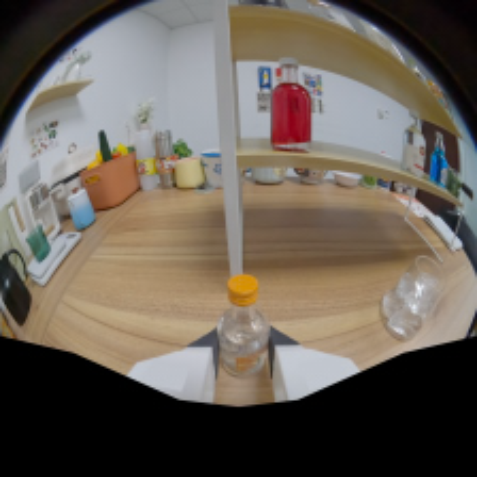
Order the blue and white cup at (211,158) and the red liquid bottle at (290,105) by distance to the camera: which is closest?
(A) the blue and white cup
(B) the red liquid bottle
B

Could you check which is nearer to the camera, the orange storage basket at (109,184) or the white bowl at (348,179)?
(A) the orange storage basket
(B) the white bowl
A

